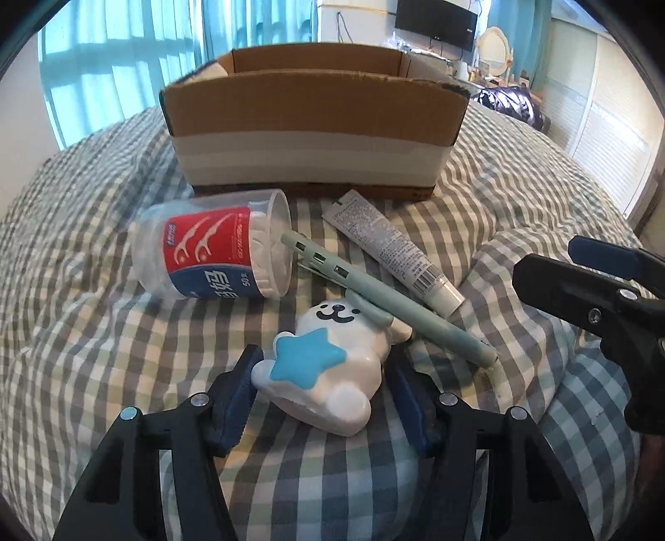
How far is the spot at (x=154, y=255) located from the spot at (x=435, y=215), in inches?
Approximately 7.9 inches.

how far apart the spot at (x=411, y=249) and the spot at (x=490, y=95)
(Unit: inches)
53.7 inches or so.

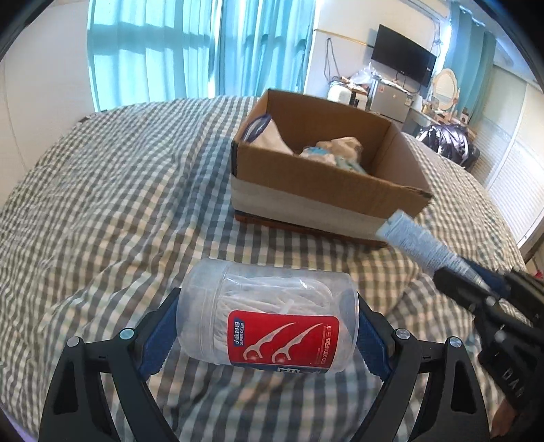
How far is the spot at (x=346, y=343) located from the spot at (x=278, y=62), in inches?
Approximately 90.3 inches.

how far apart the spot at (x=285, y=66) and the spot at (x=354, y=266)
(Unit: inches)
85.2 inches or so.

